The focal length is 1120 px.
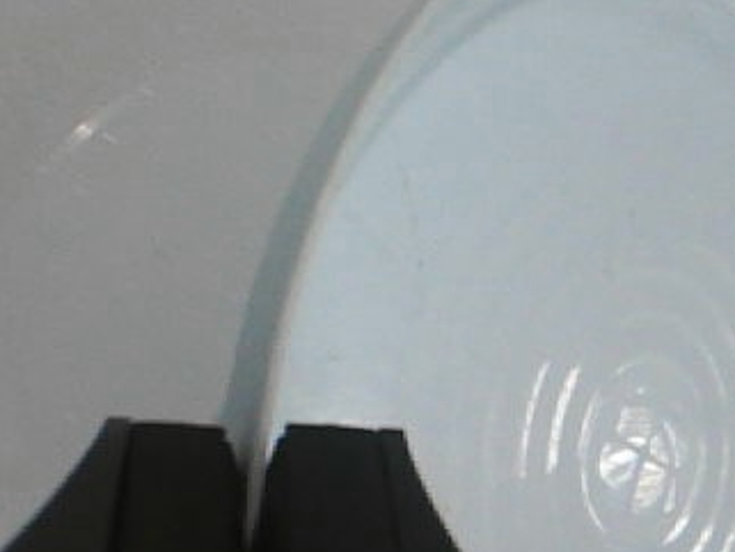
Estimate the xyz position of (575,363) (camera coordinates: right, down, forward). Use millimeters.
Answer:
(31, 13, 173)

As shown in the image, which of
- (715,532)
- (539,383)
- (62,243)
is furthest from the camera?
(62,243)

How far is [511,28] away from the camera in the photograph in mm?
163

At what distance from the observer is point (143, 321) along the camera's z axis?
22.7 cm

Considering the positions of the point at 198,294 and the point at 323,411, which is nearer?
the point at 323,411

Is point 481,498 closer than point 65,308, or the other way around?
point 481,498

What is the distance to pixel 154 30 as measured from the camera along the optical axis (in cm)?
22.7

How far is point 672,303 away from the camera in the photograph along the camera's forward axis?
0.187 meters

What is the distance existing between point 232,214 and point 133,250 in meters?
0.023

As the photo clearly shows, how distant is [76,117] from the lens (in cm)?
22.0

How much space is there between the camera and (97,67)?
0.727 feet

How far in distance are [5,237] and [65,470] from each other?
48 mm

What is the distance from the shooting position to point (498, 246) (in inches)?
6.42

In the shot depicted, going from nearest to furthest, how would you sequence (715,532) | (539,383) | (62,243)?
(539,383), (715,532), (62,243)

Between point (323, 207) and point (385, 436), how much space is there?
39 millimetres

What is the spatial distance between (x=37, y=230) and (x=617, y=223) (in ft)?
0.362

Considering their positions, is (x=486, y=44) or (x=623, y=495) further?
(x=623, y=495)

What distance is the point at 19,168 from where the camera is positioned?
215 millimetres

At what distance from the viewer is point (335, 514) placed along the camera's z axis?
10.0 centimetres

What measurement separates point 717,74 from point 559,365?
0.057 m

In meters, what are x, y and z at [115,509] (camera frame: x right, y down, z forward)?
(-0.022, 0.020, 0.096)

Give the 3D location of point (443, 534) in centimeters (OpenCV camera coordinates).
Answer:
(0.6, 2.2, 9.8)
